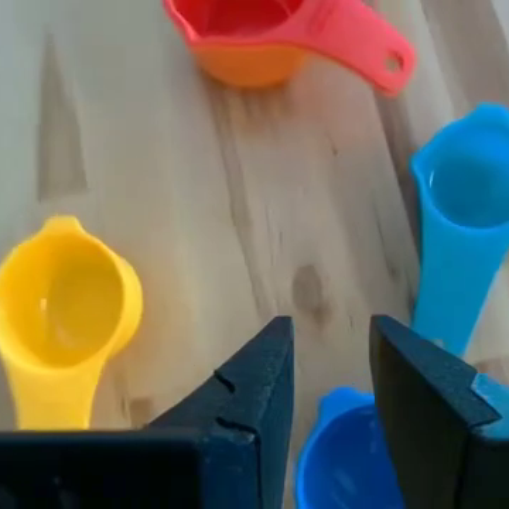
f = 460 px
<question>Lateral shift needed to align the end effector with the blue cup located at <340, 441>, in millimetres? Digits only. Positive means right.</question>
<answer>+11</answer>
<question>How much more must the gripper move forward for its fingers to be level with the blue cup located at <340, 441>, in millimetres? Digits only.</question>
<answer>76</answer>
<question>Gripper frame: the blue cup located at <340, 441>'s up/down offset from the tool axis, in millimetres? Digits only. Positive means up.</question>
<answer>-102</answer>
